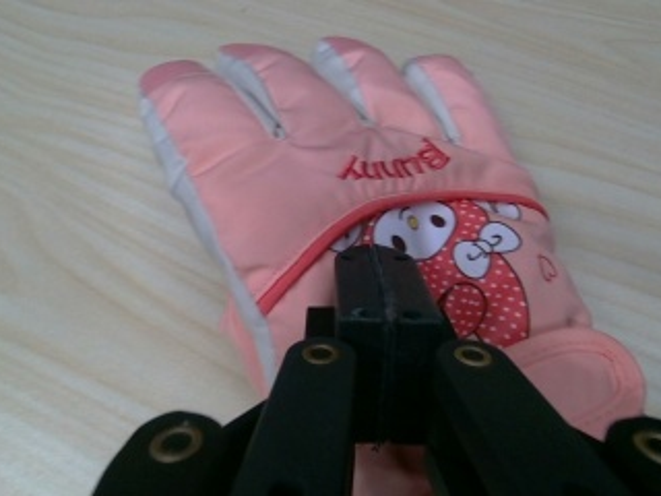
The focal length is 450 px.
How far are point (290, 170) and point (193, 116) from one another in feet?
0.107

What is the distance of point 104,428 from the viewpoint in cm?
13.8

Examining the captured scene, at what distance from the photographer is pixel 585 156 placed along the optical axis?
0.535 ft

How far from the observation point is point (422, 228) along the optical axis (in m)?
0.103

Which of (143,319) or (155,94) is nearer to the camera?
(155,94)

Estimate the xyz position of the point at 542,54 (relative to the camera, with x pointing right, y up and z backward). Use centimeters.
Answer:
(8.6, 7.9, -18.3)

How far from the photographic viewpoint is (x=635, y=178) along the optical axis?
15.8cm

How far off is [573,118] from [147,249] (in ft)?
0.543

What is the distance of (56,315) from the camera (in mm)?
154

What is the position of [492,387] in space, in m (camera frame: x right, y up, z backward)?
(0.023, -0.020, -0.063)

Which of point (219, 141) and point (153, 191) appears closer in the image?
point (219, 141)

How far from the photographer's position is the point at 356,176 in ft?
0.345

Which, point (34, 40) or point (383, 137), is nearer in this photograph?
point (383, 137)

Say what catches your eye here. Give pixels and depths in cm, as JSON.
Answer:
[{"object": "glove", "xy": [302, 156], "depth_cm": 10.7}]

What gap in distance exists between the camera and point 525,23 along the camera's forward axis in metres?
0.190

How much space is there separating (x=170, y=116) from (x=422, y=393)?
0.092m

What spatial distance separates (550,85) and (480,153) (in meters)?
0.084

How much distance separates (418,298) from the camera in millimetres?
82
